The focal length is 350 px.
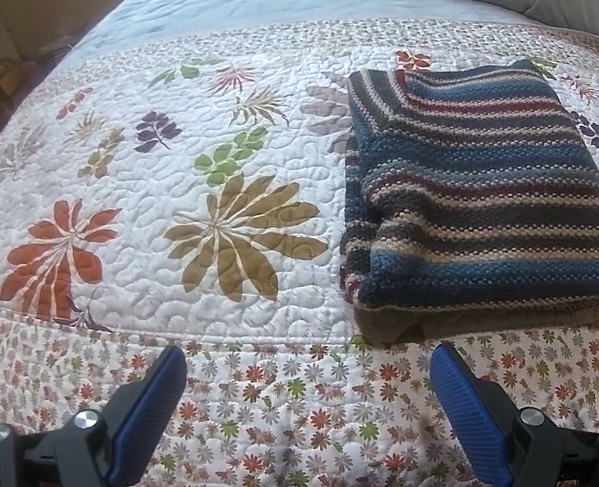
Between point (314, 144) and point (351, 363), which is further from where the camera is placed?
point (314, 144)

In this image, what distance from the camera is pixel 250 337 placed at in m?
0.26

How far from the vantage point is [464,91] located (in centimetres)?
28.9

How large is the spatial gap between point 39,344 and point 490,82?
52.1cm

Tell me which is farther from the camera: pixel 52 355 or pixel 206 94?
pixel 206 94

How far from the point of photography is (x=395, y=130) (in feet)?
0.81

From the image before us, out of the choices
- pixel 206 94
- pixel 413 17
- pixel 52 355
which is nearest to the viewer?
pixel 52 355

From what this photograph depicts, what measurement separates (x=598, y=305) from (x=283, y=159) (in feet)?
1.17

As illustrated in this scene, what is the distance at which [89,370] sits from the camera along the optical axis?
24.8 centimetres

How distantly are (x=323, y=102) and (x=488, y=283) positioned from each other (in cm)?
30.4

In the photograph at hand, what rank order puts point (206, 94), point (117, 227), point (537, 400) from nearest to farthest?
point (537, 400)
point (117, 227)
point (206, 94)

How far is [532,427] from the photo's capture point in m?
0.07

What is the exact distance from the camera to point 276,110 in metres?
0.41

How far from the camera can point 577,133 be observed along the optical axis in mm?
219

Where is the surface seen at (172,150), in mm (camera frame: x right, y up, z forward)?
(-153, 112, 384)

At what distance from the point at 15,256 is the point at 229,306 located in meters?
0.29

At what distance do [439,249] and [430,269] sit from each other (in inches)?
0.76

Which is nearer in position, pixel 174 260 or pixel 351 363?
pixel 351 363

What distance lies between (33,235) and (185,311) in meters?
0.24

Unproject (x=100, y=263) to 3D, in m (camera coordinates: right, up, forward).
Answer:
(-0.197, -0.018, 0.300)

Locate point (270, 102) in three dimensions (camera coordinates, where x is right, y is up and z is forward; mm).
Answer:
(-38, 182, 420)

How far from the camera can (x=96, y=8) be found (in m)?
1.40

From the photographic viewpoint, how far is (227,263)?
294 millimetres
